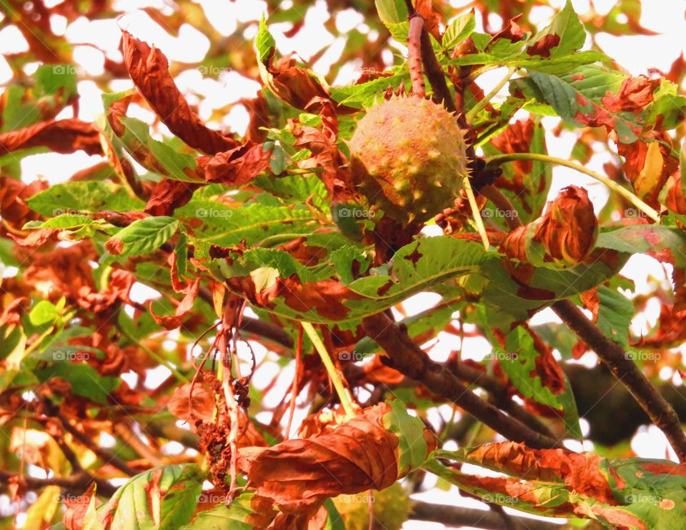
Could you tell me the width of the spiky green husk near [409, 158] (inches)? Reply in plain English.
Around 2.0 in across.
Looking at the picture, what's the actual width of the green stem near [580, 170] (inches)? Reply in plain English.
0.1 in wide.
How wide should I open the fingers to get around the thick brown branch near [445, 381] (inches)? Reply in plain English.
About 0.5 in.
